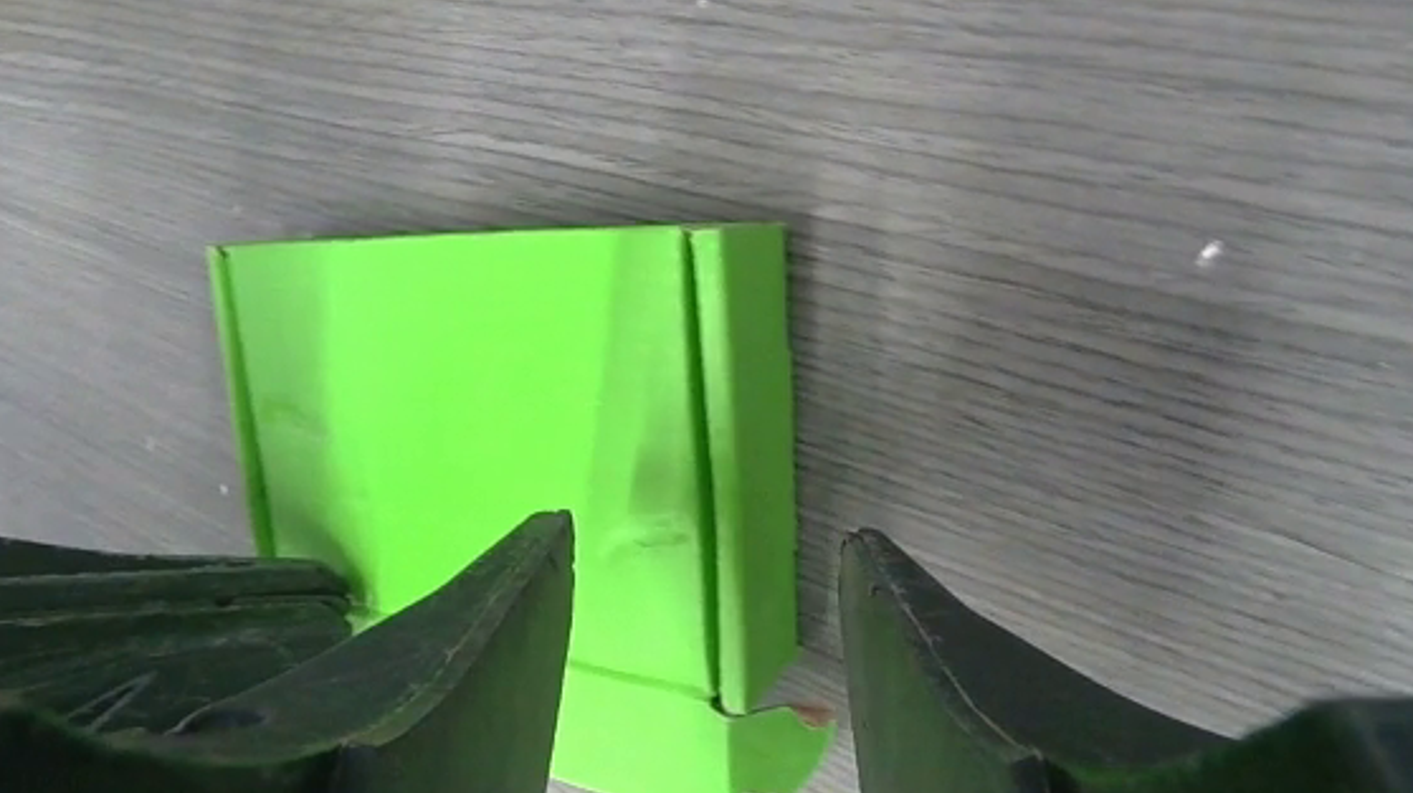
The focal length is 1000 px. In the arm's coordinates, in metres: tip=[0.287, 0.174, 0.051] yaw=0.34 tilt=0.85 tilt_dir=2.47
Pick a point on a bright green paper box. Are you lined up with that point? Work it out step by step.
Bright green paper box: at (444, 386)
Spot straight below the gripper: (753, 517)
Offset right in the image ≈ -0.063 m
Offset up in the image ≈ 0.018 m
Image right, in the arm's axes = (cos(yaw), sin(yaw)) = (cos(0.34), sin(0.34)) = (0.943, 0.333)
Image up, in the arm's axes = (-sin(yaw), cos(yaw)) = (-0.333, 0.943)
Move = offset right × image right + offset up × image up = -0.063 × (0.943, 0.333) + 0.018 × (-0.333, 0.943) = (-0.065, -0.004) m
Goal = tip + move = (0.287, 0.174) + (-0.065, -0.004) = (0.222, 0.170) m
Distance to move = √((-0.065)² + (-0.004)²) = 0.065 m
Lined up (within 0.02 m)? 0.065 ≥ 0.02, so no
